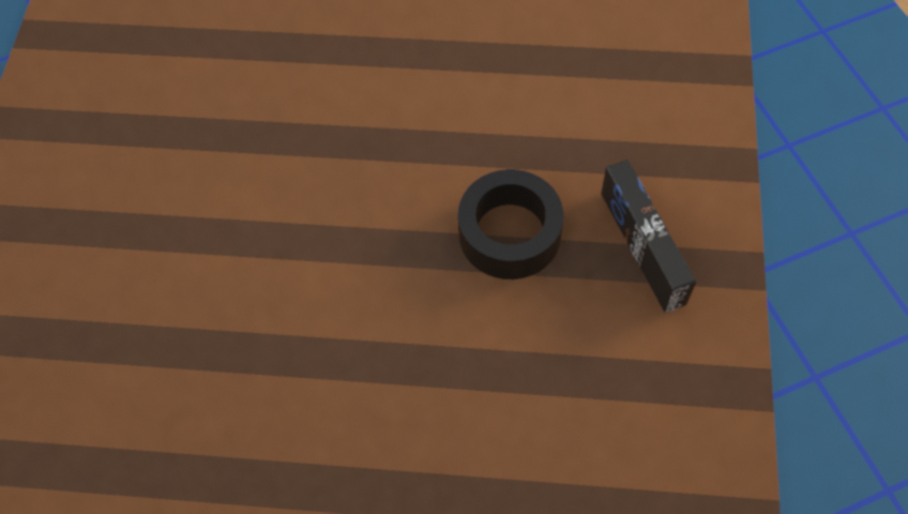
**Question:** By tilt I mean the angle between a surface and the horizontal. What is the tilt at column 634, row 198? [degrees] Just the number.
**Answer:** 0

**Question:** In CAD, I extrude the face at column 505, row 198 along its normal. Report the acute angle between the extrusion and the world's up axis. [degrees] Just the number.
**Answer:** 90

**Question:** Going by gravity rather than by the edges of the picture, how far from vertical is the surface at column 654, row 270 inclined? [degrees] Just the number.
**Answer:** 0

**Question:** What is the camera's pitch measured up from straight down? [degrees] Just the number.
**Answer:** 28

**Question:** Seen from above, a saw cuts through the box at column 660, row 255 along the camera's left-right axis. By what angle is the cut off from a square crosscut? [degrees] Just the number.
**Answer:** 18

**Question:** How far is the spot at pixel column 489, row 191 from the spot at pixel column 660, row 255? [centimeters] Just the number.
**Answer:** 8.3

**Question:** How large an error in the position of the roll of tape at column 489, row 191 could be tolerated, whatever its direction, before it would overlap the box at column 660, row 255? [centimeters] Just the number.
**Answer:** 2.5

